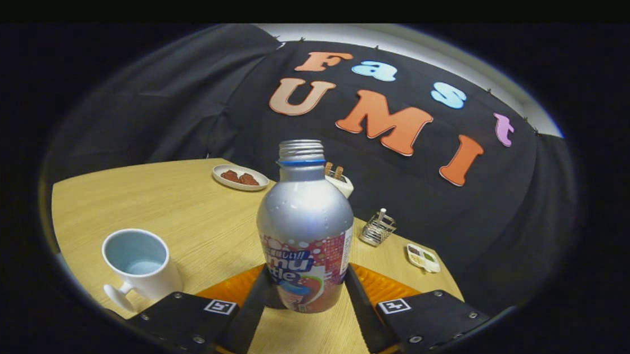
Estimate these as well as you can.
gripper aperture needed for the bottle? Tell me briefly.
The bottle measures 6.2 cm across.
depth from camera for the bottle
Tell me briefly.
The range from the camera to the bottle is 10.3 cm.
